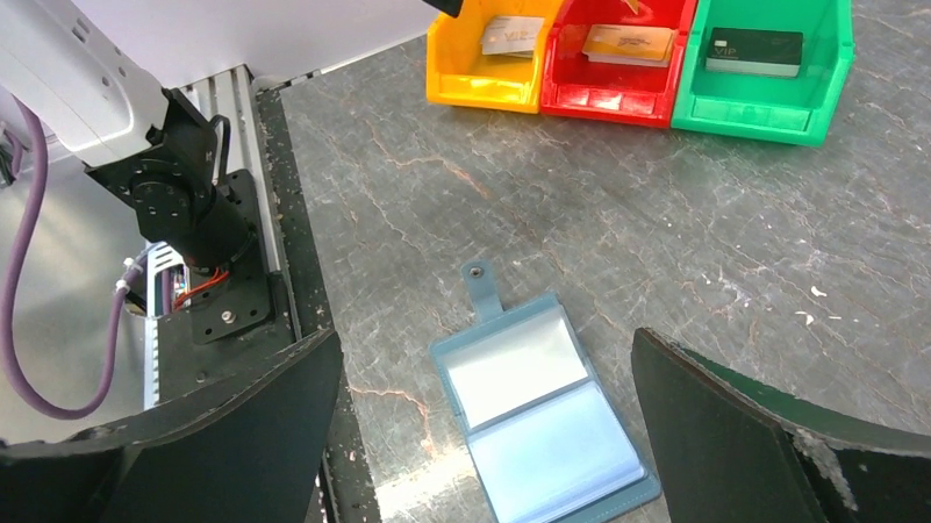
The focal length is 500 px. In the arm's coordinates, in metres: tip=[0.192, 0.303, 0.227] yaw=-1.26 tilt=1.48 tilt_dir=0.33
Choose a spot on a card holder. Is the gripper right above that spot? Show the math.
Card holder: pixel (566, 477)
Going straight down, the gripper lands at: (533, 485)
Gap right in the image ≈ 0.021 m
Gap up in the image ≈ 0.005 m
Image right, in the arm's axes = (cos(yaw), sin(yaw)) = (cos(-1.26), sin(-1.26)) = (0.306, -0.952)
Image up, in the arm's axes = (-sin(yaw), cos(yaw)) = (0.952, 0.306)
Move = gap right · image right + gap up · image up = 0.021 · (0.306, -0.952) + 0.005 · (0.952, 0.306) = (0.011, -0.018) m
New position = tip + move = (0.192, 0.303) + (0.011, -0.018) = (0.203, 0.285) m
Length of the move = √(0.011² + (-0.018)²) = 0.021 m
Lined up (within 0.02 m)? 0.021 ≥ 0.02, so no
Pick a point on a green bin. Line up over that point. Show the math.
Green bin: pixel (761, 107)
Going straight down, the gripper lands at: (533, 485)
Gap right in the image ≈ 0.204 m
Gap up in the image ≈ 0.281 m
Image right, in the arm's axes = (cos(yaw), sin(yaw)) = (cos(-1.26), sin(-1.26)) = (0.306, -0.952)
Image up, in the arm's axes = (-sin(yaw), cos(yaw)) = (0.952, 0.306)
Move = gap right · image right + gap up · image up = 0.204 · (0.306, -0.952) + 0.281 · (0.952, 0.306) = (0.330, -0.108) m
New position = tip + move = (0.192, 0.303) + (0.330, -0.108) = (0.522, 0.195) m
Length of the move = √(0.330² + (-0.108)²) = 0.347 m
Lined up to begin with (within 0.02 m)? 0.347 ≥ 0.02, so no
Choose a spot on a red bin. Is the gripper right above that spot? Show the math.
Red bin: pixel (589, 90)
Going straight down, the gripper lands at: (533, 485)
Gap right in the image ≈ 0.068 m
Gap up in the image ≈ 0.330 m
Image right, in the arm's axes = (cos(yaw), sin(yaw)) = (cos(-1.26), sin(-1.26)) = (0.306, -0.952)
Image up, in the arm's axes = (-sin(yaw), cos(yaw)) = (0.952, 0.306)
Move = gap right · image right + gap up · image up = 0.068 · (0.306, -0.952) + 0.330 · (0.952, 0.306) = (0.335, 0.036) m
New position = tip + move = (0.192, 0.303) + (0.335, 0.036) = (0.527, 0.339) m
Length of the move = √(0.335² + 0.036²) = 0.337 m
Lined up (within 0.02 m)? 0.337 ≥ 0.02, so no
